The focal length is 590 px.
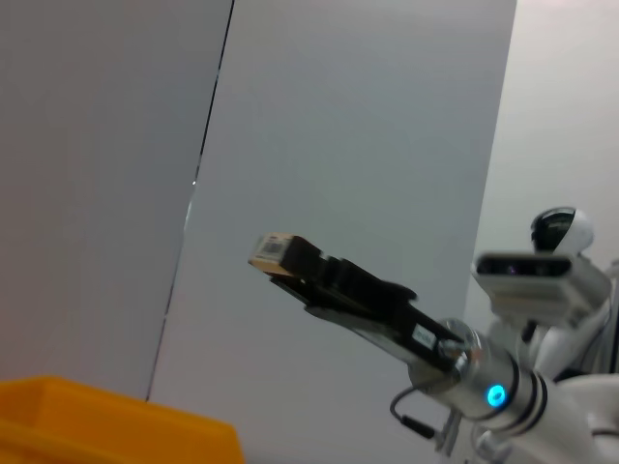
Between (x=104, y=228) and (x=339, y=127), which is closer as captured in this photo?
(x=104, y=228)

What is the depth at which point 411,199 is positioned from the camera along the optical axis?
31.83 inches

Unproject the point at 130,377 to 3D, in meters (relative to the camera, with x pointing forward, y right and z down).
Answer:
(0.769, -0.224, 0.186)

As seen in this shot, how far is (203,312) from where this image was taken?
2.714 ft

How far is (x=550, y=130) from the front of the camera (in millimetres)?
980

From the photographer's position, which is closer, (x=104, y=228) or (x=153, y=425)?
(x=153, y=425)

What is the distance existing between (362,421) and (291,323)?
0.158 metres

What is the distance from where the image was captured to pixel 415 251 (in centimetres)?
79.7

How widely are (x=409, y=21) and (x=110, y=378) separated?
628 mm

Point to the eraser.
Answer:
[271,250]

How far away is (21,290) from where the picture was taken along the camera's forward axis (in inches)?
21.67

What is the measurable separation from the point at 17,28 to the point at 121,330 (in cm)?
37.1

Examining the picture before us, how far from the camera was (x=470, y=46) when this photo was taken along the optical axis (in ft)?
2.720

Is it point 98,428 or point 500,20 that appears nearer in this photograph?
point 98,428

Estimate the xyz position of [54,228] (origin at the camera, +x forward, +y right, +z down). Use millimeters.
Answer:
(581, -243, -6)

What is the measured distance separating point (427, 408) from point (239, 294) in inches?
11.54

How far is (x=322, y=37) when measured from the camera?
0.861 m

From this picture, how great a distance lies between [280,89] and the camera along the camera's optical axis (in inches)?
33.84
